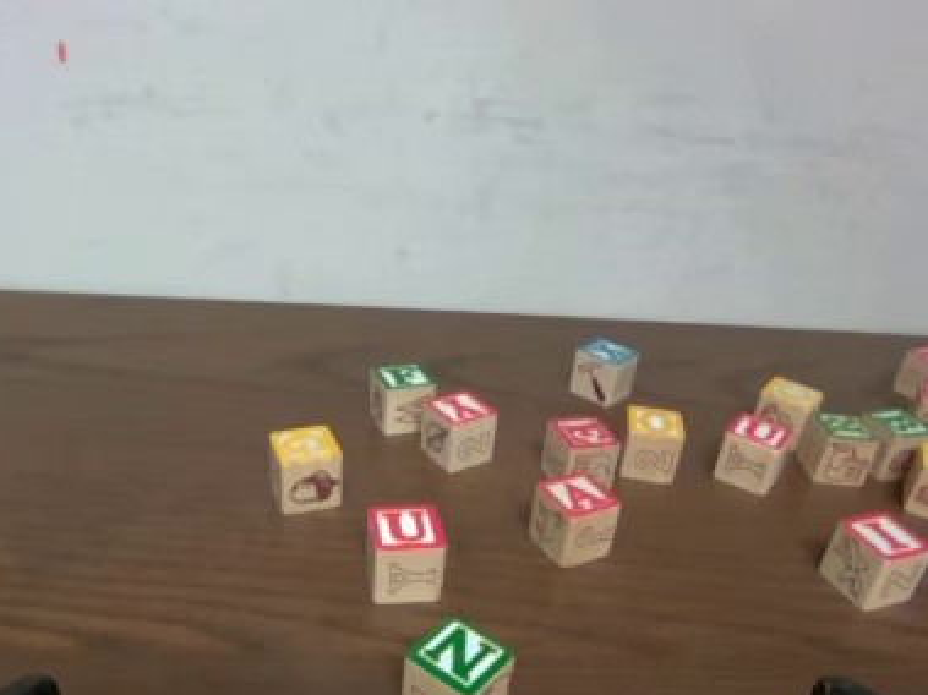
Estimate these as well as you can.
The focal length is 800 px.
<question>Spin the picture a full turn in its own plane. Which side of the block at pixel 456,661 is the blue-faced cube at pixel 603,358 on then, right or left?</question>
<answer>right</answer>
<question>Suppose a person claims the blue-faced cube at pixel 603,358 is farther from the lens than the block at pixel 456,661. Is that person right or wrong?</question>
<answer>right</answer>
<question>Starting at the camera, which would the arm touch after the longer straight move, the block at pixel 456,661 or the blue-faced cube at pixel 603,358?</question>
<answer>the blue-faced cube</answer>
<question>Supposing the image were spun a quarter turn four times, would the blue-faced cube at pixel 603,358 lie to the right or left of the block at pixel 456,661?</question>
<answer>right</answer>
